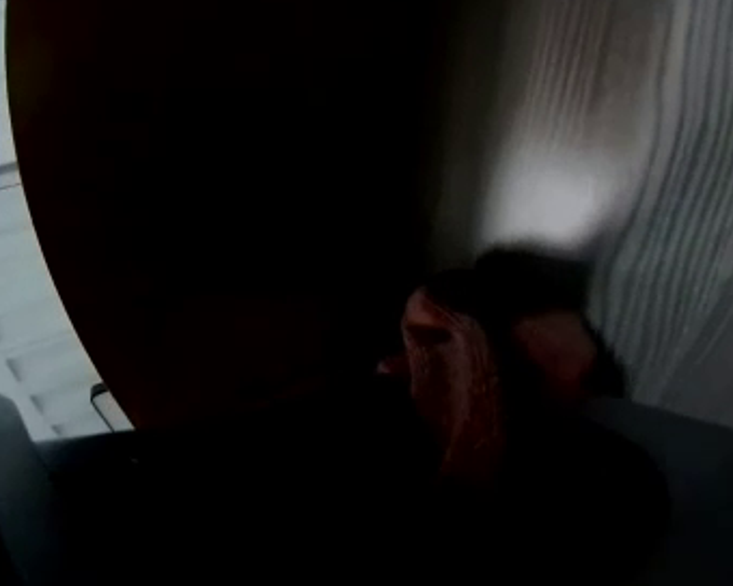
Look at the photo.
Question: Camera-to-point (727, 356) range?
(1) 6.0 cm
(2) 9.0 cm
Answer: 1

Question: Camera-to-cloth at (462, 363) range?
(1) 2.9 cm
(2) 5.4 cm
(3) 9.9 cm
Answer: 3

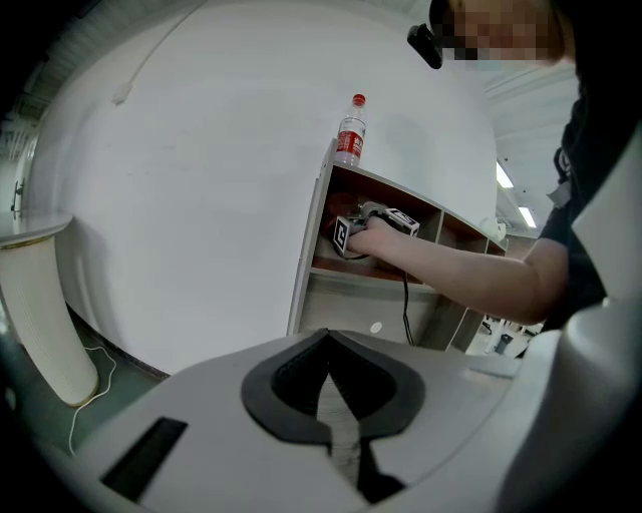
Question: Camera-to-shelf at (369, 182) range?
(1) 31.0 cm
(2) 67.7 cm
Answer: 1

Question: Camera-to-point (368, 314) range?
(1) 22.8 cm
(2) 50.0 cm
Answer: 2

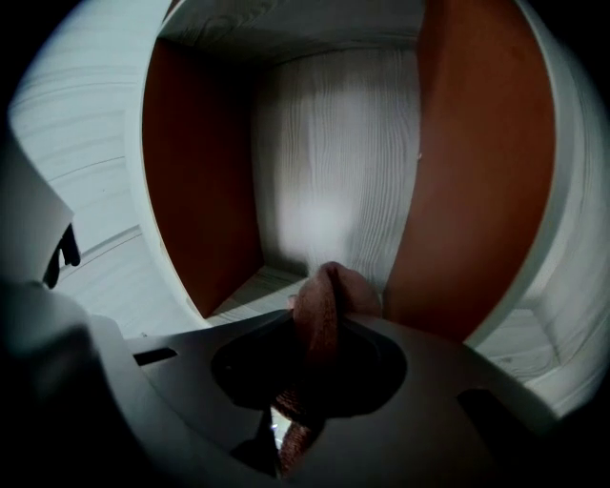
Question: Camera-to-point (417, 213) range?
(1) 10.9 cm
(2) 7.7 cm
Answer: 1

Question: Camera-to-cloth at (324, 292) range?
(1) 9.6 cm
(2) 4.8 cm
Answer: 1

